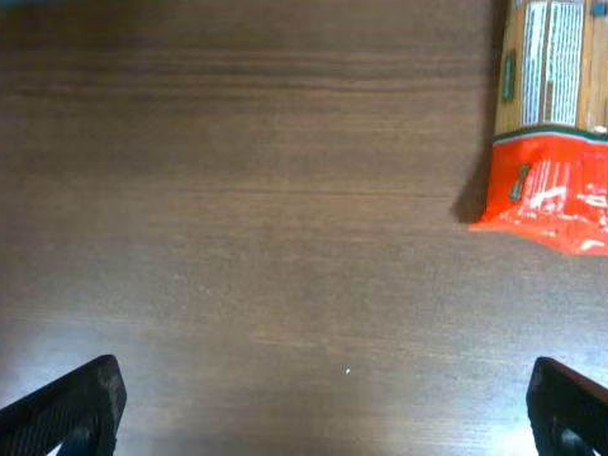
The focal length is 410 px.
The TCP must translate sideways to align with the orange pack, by 140 millimetres right.
